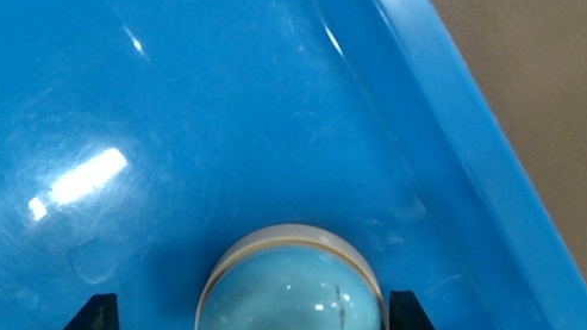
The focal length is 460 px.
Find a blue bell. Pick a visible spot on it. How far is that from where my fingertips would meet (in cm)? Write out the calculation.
Where the fingertips would meet: at (253, 300), depth: about 16.4 cm
Blue bell: at (294, 321), depth: about 12.9 cm
Ahead = object depth - fingertip depth = 12.9 - 16.4 = -3.5 cm
Right of the fingertips: about 1.4 cm
Down from the fingertips: about -0.7 cm
Total distance = sqrt(ahead^2 + right^2 + down^2) = sqrt((-3.5)^2 + 1.4^2 + (-0.7)^2) = 3.8 cm
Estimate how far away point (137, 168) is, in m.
0.164
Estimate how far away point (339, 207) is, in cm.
16.2
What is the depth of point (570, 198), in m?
0.160
